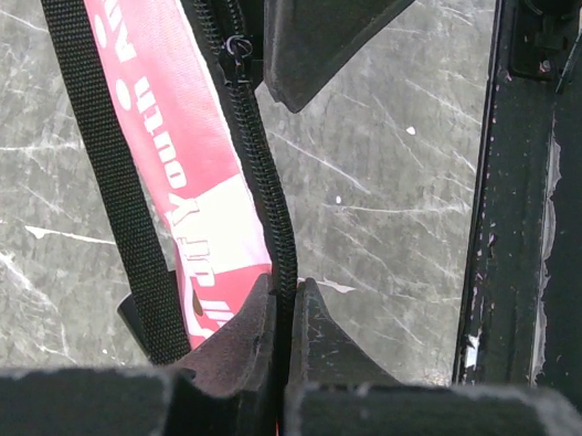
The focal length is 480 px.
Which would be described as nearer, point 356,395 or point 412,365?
point 356,395

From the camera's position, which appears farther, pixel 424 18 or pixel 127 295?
pixel 424 18

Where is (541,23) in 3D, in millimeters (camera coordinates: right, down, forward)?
(271, -210, 503)

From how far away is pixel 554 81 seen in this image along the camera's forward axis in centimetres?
49.5

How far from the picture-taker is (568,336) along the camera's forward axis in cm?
43.1

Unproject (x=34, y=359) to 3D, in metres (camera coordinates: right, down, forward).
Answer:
(-0.237, 0.131, 0.447)

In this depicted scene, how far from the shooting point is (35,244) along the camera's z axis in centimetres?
47.4

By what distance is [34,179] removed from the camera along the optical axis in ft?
1.609

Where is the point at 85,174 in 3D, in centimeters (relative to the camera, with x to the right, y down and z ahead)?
(-20.6, -4.3, 49.0)

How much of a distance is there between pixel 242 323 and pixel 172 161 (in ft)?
0.279

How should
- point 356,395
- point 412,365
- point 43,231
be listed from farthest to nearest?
point 43,231 → point 412,365 → point 356,395

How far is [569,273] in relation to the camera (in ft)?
1.461

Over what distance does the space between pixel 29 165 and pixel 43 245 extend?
87 millimetres

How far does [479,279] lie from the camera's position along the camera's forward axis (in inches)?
17.75

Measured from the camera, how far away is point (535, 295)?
443 millimetres

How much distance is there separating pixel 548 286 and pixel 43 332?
481 millimetres

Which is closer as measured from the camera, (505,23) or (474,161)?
(474,161)

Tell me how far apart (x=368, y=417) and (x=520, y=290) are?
1.542ft

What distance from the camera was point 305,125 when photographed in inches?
19.52

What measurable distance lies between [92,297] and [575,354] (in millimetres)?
459

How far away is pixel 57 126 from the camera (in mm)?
504

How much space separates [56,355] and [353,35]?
435mm

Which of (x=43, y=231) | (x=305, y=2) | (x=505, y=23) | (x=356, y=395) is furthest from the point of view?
(x=505, y=23)
